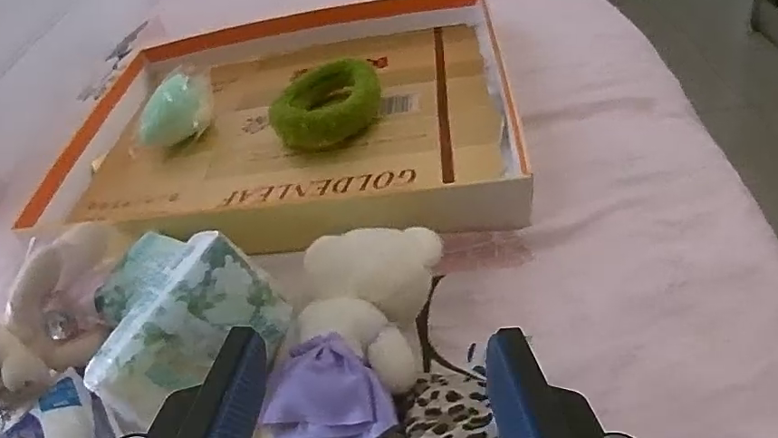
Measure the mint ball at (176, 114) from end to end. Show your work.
Physical size: about 5.7 cm
Opposite edges: (159, 150), (197, 74)
Size in the image = sqrt((197 - 159)^2 + (150 - 74)^2) = 85 px
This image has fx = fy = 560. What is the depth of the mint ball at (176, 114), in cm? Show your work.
Depth = focal length * physical size / size in the image = 560 * 5.7 / 85 = 37.6 cm
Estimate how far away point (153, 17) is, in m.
0.652
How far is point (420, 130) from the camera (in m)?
0.324
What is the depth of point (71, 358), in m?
0.232
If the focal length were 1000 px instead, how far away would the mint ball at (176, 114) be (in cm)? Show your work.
Depth = focal length * physical size / size in the image = 1000 * 5.7 / 85 = 67.1 cm
